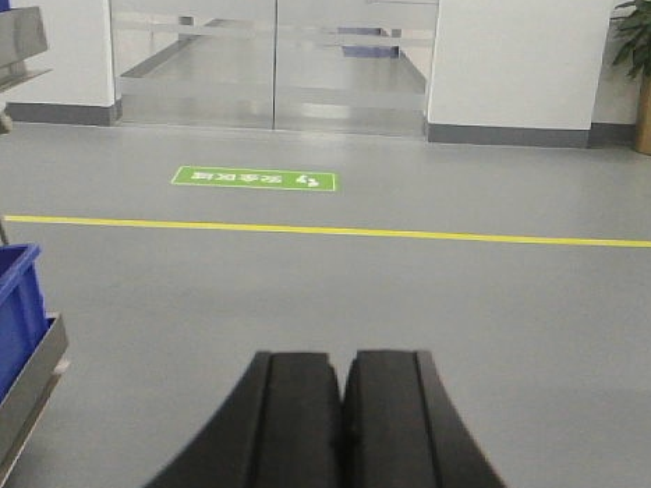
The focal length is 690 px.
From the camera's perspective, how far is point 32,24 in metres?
1.042

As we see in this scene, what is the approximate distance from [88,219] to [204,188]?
54.1 centimetres

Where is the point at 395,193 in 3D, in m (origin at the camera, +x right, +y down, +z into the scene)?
(0.315, -0.228, 3.046)

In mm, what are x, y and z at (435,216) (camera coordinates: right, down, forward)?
(457, -112, 2810)

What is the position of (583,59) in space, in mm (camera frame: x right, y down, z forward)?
(1456, -1042, 3790)

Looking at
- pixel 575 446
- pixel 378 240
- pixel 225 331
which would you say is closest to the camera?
pixel 575 446

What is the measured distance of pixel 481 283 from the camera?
226.1 centimetres

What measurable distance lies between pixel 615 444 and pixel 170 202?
1890 millimetres

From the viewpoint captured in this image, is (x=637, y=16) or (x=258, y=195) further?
(x=637, y=16)

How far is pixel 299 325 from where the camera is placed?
6.426 feet

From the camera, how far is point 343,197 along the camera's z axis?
117.10 inches

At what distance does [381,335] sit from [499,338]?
0.340 m

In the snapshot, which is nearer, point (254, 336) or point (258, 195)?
point (254, 336)

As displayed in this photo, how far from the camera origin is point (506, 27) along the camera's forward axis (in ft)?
12.202

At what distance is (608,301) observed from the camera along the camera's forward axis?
7.157 ft

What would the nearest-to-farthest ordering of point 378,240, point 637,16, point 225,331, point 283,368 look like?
point 283,368, point 225,331, point 378,240, point 637,16

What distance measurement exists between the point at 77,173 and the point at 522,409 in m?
2.264

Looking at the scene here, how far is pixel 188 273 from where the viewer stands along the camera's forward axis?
2.223 meters

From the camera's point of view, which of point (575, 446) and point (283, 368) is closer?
point (283, 368)

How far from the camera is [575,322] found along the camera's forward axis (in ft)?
6.734

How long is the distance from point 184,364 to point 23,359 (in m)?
0.674

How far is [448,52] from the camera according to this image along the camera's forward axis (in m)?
3.772

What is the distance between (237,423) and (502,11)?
3.939 metres
